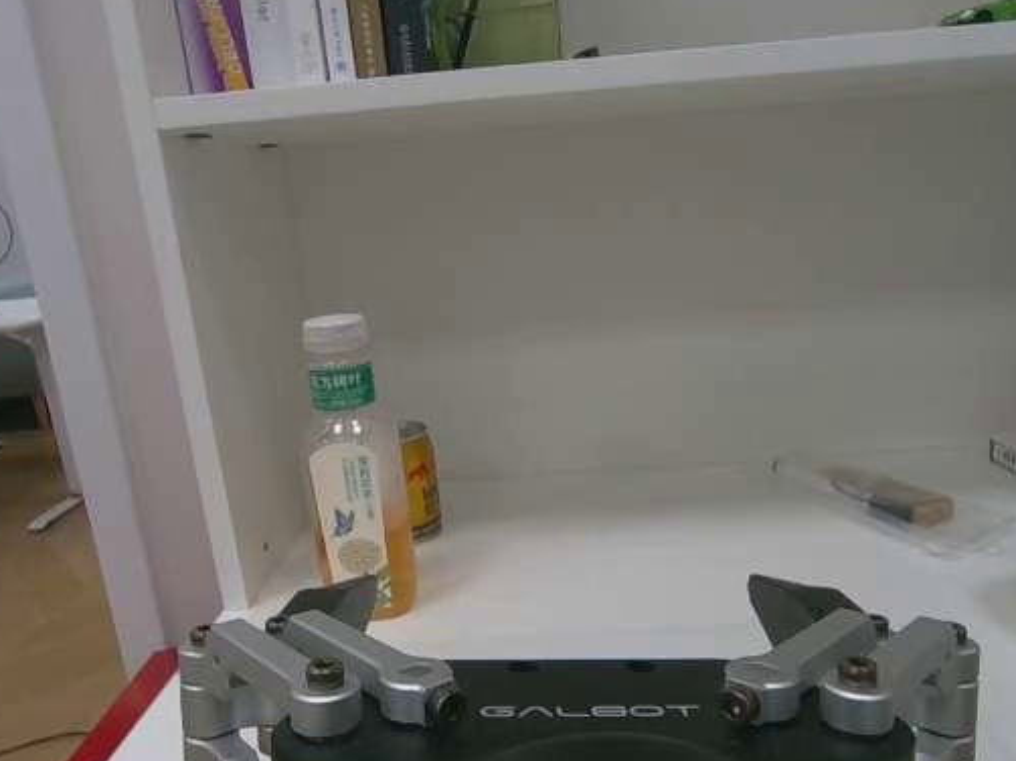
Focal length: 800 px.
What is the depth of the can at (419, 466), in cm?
65.8
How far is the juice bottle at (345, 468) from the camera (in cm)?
50.8
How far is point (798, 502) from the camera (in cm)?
67.0
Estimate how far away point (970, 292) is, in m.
0.728
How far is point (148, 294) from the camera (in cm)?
74.9
